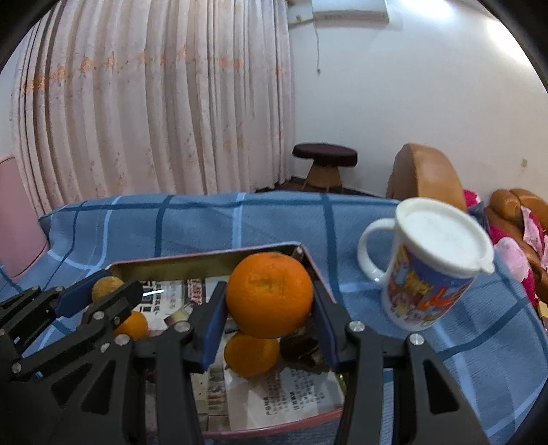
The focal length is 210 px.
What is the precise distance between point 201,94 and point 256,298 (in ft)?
4.84

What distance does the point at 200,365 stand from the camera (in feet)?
0.20

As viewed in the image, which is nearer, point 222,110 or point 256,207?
point 256,207

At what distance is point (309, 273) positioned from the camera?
0.550 ft

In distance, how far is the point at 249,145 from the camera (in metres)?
1.77

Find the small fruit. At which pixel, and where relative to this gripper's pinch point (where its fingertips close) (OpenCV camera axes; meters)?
(107, 287), offset (-0.107, -0.002, -0.023)

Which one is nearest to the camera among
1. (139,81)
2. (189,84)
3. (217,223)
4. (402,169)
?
(217,223)

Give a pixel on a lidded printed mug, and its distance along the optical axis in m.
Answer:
[431, 267], 0.107 m

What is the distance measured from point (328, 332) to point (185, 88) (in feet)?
4.62

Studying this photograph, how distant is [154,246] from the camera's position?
0.24m

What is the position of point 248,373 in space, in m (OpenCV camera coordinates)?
(-0.012, 0.092, 0.116)

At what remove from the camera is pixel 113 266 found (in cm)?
16.7

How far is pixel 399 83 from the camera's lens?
1363 millimetres

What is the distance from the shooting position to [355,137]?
1976mm

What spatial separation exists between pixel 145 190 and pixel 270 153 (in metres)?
1.34

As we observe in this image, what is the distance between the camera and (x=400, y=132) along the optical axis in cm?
165.1

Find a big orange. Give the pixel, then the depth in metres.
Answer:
[269,294], 0.093 metres

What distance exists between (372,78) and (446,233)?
90.52 inches

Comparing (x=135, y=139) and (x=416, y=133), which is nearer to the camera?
(x=135, y=139)

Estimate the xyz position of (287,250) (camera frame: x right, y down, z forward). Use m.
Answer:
(0.019, 0.014, 0.192)
